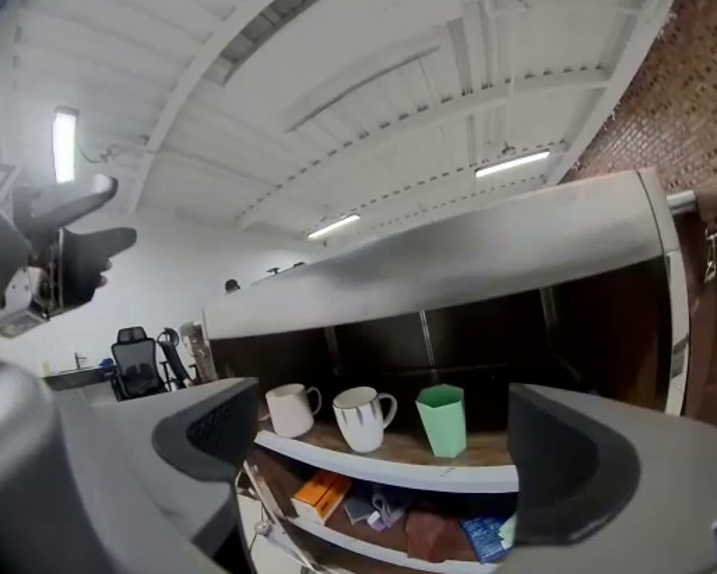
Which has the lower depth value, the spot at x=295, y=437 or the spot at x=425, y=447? spot at x=425, y=447
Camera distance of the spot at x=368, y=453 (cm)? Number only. 31.0
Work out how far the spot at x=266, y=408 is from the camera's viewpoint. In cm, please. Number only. 52.4
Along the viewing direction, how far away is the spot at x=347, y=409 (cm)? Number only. 31.0
